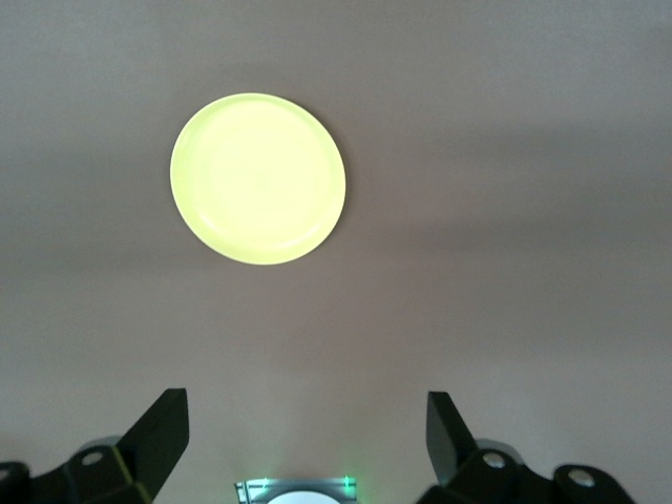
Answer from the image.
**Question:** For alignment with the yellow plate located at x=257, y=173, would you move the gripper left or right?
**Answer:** Left.

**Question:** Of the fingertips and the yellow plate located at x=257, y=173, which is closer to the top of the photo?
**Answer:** The yellow plate located at x=257, y=173.

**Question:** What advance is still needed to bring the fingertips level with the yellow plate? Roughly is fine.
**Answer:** 12 inches.

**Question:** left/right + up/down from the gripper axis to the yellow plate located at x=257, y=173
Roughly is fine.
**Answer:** Left: 3 inches and up: 4 inches.

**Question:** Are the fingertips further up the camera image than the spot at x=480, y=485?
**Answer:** Yes.

